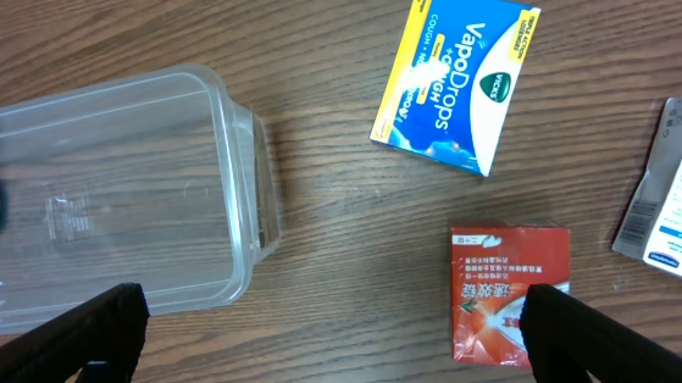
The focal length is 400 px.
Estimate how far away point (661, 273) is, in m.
0.258
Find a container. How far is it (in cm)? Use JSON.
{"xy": [125, 161], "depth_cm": 33.5}
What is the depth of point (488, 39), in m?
0.256
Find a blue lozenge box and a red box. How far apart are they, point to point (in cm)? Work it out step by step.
Blue lozenge box: pixel (469, 29), depth ≈ 25.9 cm
Red box: pixel (506, 256), depth ≈ 24.8 cm
Gap across the image ≈ 14.8 cm
Depth gap = 25.9 − 24.8 = 1.1 cm
Total distance = √(gap across the image² + depth gap²) = √(14.8² + 1.1²) = 14.8 cm
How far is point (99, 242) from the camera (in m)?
0.336
